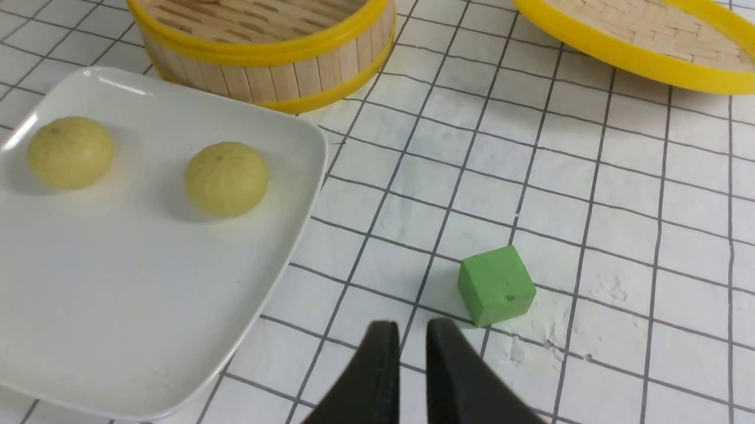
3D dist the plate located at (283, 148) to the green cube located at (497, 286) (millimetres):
193
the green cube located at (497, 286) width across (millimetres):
43
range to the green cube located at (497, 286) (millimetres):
308
